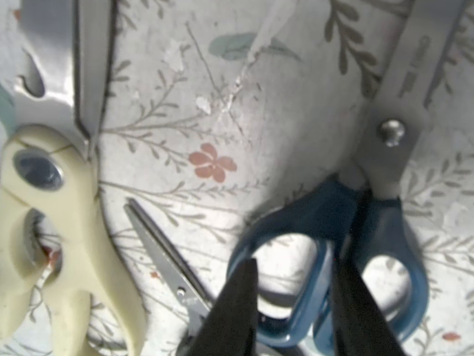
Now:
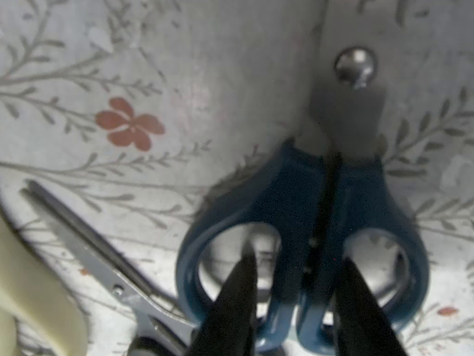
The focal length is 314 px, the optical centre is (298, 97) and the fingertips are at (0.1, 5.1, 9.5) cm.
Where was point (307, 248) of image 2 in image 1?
[335, 262]
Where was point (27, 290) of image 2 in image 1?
[114, 285]
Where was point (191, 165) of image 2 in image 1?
[252, 195]
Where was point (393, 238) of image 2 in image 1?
[404, 264]
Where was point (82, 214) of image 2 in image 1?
[163, 227]
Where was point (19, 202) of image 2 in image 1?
[119, 214]
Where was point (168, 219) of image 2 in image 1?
[228, 236]
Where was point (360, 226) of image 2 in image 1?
[379, 251]
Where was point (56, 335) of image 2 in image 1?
[129, 326]
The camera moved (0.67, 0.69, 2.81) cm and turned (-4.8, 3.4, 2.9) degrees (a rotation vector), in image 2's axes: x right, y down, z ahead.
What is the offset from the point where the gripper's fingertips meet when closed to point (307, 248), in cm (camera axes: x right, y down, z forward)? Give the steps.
Same point in image 1: (335, 262)
Lens distortion: small
Without the rotation = (335, 262) rotated by (4.8, -3.4, -2.9) degrees = (322, 227)
Parallax in y = 227 - 248 = -21 px
Pixels from centre = 227 - 97 = 130 px
Depth = (focal length * move down - pixels from centre * move ahead) / parallax = (314 * 0.69 - 130 * 2.81) / (-21) = (216.66 - 365.3) / (-21) = -148.64 / (-21) = 7.1 cm
Right of the camera ~ 0.2 cm
Down from the camera ~ 3.2 cm
From the fingertips = (right, down, depth) - fingertips = (0.2, 3.2, 7.1) - (0.1, 5.1, 9.5) = (0.1, -1.9, -2.4) cm
Between the fingers? no
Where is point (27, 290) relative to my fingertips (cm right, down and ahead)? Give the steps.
Same point in image 1: (114, 285)
Lens distortion: small
Without the rotation = (114, 285) rotated by (4.8, -3.4, -2.9) degrees = (107, 266)
Parallax in x = 107 - 27 = 80 px
Pixels from centre = 107 - 298 = -191 px
Depth = (focal length * move right - pixels from centre * move ahead) / parallax = (314 * 0.67 - (-191) * 2.81) / 80 = (210.38 - (-536.71)) / 80 = 747.09 / 80 = 9.3 cm
Right of the camera ~ -8.1 cm
Down from the camera ~ 5.4 cm
From the fingertips = (right, down, depth) - fingertips = (-8.1, 5.4, 9.3) - (0.1, 5.1, 9.5) = (-8.2, 0.3, -0.2) cm
Between the fingers? no
